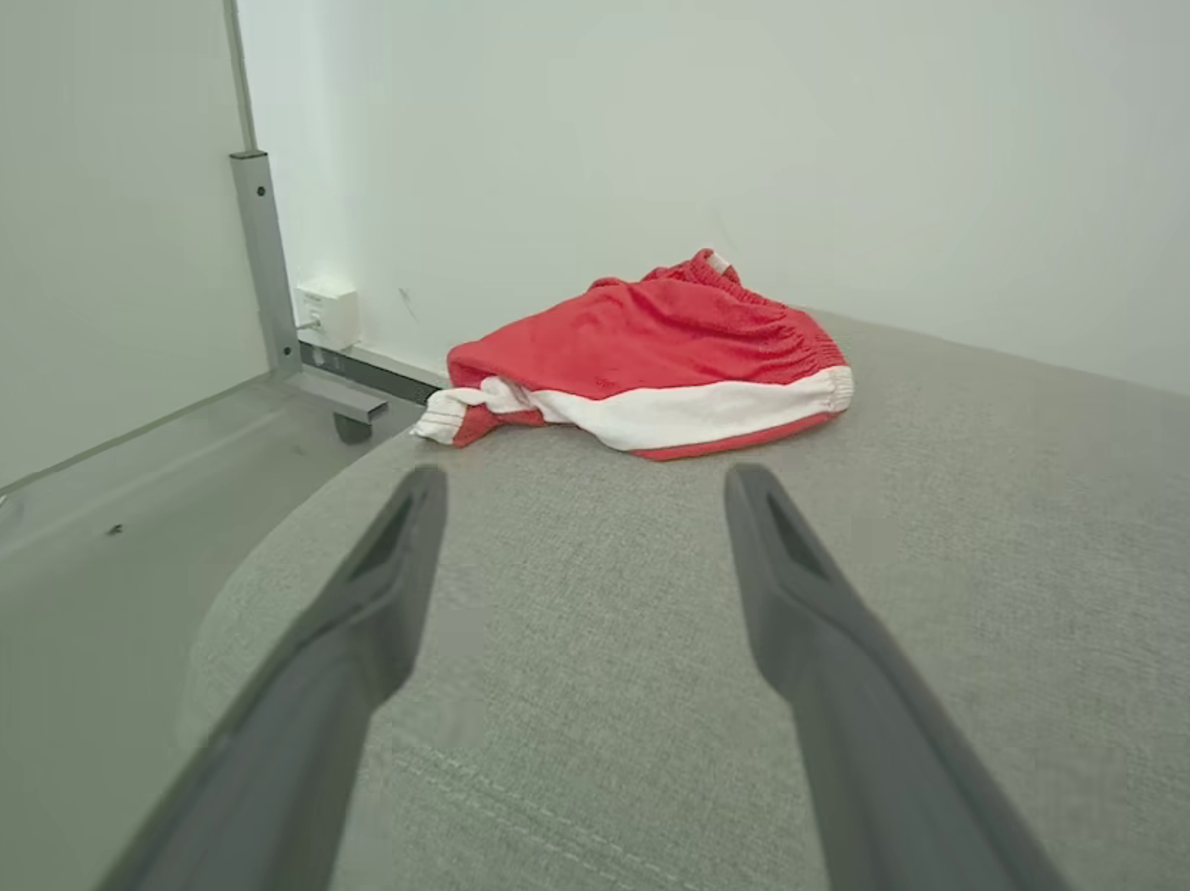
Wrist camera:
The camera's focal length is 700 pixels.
1. length the garment please
(in inches) Format: JSON
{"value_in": 9.0}
2. What distance separates the garment from the camera in inches? Format: JSON
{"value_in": 15.3}
